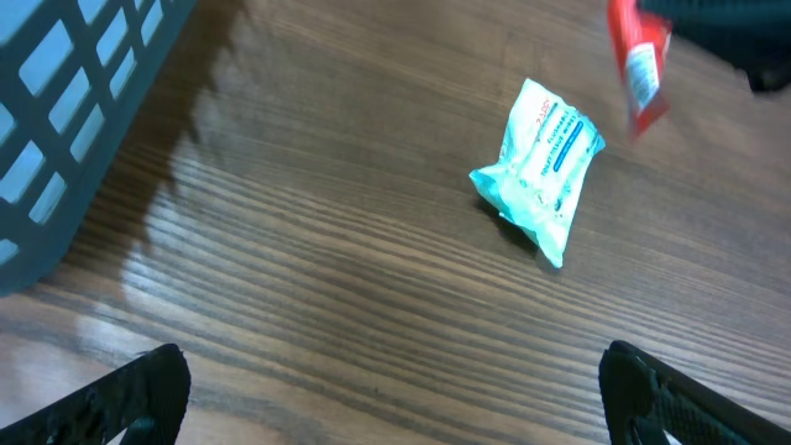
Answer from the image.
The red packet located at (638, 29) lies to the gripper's right.
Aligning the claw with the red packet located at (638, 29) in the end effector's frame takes 13.9 cm to the right and 7.2 cm up.
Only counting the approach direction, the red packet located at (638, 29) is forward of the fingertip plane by 18.3 cm.
